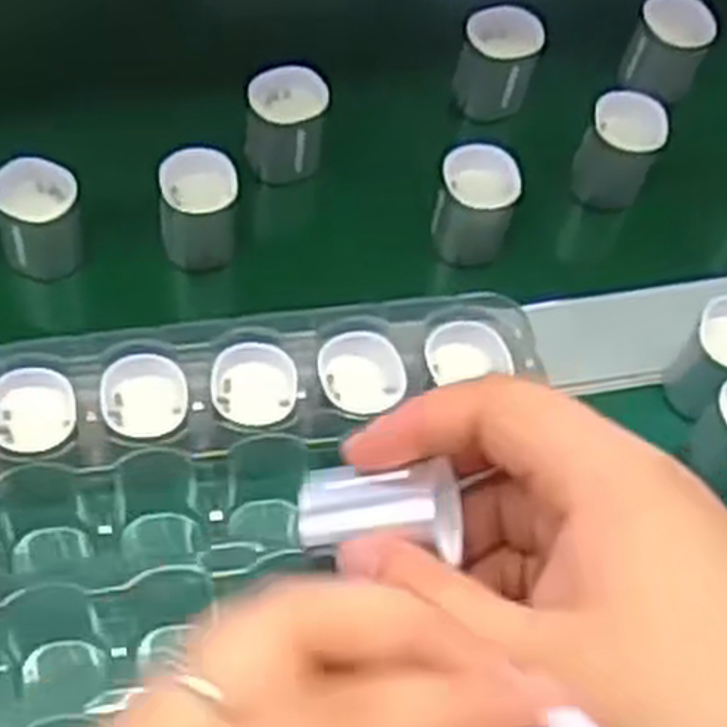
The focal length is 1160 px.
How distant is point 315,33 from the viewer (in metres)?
1.054

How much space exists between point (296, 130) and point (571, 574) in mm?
258

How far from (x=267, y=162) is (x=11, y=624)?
21.5cm

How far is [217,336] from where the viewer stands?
38.0 cm

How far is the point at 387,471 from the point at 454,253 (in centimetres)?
19.1

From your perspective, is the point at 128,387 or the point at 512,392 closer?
the point at 512,392

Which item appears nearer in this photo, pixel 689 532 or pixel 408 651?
pixel 408 651

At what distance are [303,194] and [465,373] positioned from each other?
73.6 cm

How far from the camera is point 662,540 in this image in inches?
10.32

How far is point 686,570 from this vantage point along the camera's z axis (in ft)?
0.854

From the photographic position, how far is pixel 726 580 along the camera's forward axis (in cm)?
26.1

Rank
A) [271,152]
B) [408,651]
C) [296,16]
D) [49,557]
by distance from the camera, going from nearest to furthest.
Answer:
[408,651] < [49,557] < [271,152] < [296,16]

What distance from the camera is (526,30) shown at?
19.66 inches

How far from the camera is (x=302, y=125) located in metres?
0.464

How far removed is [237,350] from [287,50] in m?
0.734

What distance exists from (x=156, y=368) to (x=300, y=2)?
737mm

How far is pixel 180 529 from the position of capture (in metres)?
0.381

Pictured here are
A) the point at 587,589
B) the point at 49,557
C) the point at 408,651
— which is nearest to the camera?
the point at 408,651

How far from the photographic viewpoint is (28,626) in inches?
14.08

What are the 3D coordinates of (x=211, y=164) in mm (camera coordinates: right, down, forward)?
(-57, -74, 440)

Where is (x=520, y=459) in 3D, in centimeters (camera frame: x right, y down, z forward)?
(3.7, 2.3, 27.6)

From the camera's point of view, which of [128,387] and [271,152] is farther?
[271,152]

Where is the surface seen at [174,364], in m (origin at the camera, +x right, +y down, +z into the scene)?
(-0.061, 0.000, 0.374)
